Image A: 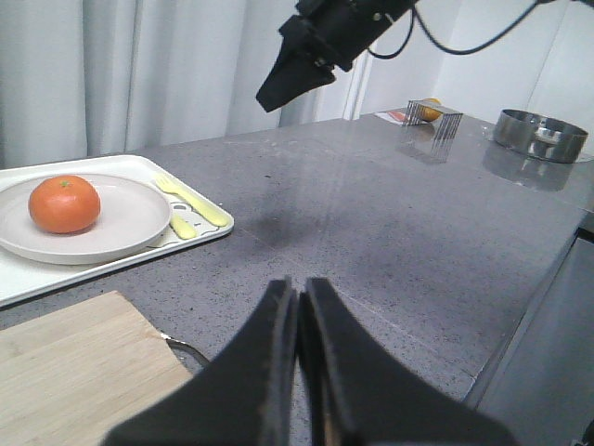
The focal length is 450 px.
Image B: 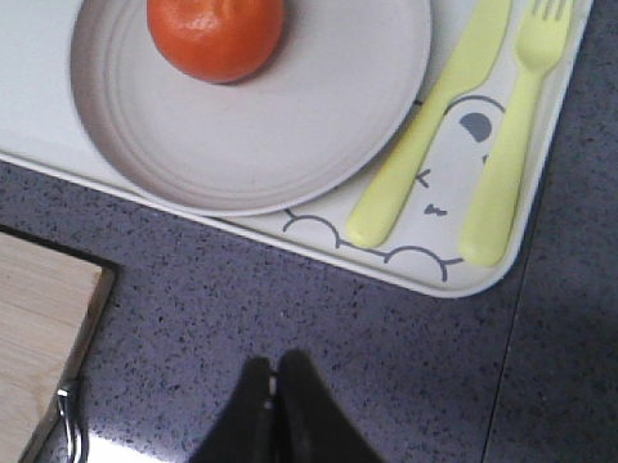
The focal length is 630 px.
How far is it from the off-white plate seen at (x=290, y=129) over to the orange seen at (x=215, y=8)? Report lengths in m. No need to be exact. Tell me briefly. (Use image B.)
Estimated: 0.08 m.
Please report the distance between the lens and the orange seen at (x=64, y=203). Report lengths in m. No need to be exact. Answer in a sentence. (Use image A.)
I'd estimate 0.49 m.
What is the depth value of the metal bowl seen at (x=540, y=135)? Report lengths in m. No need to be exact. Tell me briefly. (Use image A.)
Depth: 1.26 m.
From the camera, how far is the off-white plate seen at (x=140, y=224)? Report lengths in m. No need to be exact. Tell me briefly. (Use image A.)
0.58 m, roughly.
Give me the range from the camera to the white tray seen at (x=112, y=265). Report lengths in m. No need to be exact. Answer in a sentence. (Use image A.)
Its depth is about 0.48 m.
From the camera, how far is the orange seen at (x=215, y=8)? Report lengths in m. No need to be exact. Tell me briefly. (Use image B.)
0.31 m or so.
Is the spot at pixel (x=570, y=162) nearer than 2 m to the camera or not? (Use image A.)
Yes
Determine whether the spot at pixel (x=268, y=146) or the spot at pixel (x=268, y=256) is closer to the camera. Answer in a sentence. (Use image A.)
The spot at pixel (x=268, y=256) is closer.
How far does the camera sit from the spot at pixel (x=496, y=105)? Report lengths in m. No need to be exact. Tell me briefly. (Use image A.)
Maybe 1.54 m.
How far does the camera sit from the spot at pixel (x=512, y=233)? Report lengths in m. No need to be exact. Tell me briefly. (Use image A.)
Around 0.77 m.
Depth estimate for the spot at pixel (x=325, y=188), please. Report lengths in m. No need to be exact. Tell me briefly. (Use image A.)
Looks like 0.80 m.
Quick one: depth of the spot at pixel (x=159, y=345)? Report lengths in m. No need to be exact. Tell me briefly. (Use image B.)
0.33 m from the camera.
